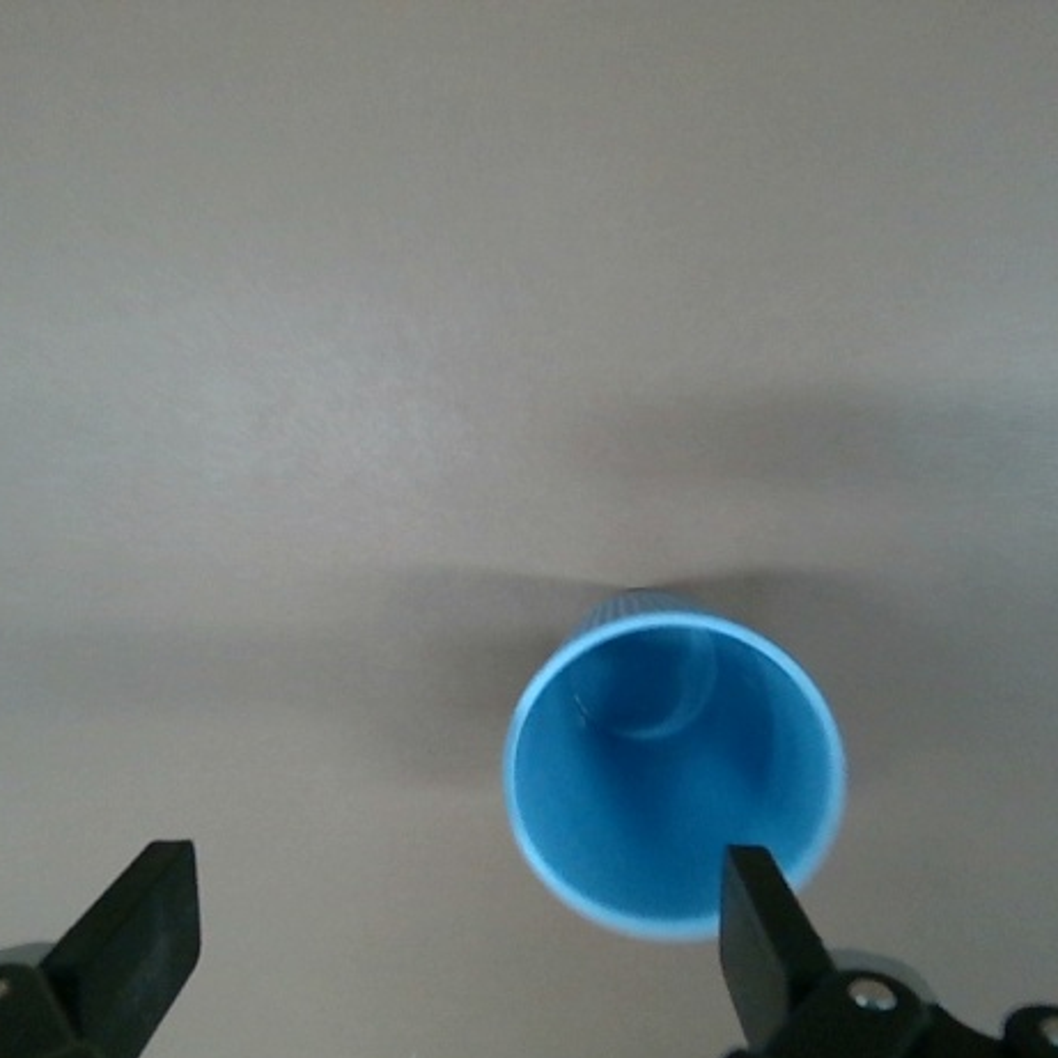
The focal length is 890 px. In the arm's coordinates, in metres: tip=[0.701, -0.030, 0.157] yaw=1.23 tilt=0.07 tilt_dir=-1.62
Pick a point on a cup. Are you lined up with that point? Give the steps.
Cup: at (673, 740)
Going straight down, the gripper lands at: (515, 689)
Gap right in the image ~ 0.055 m
Gap up in the image ~ -0.017 m
Image right, in the arm's axes = (cos(yaw), sin(yaw)) = (cos(1.23), sin(1.23)) = (0.334, 0.942)
Image up, in the arm's axes = (-sin(yaw), cos(yaw)) = (-0.942, 0.334)
Move = gap right * image right + gap up * image up = 0.055 * (0.334, 0.942) + (-0.017) * (-0.942, 0.334) = (0.034, 0.046) m
Goal = tip + move = (0.701, -0.030) + (0.034, 0.046) = (0.735, 0.016) m
Length of the move = sqrt(0.034**2 + 0.046**2) = 0.057 m
Lined up (within 0.02 m)? 0.057 >= 0.02, so no
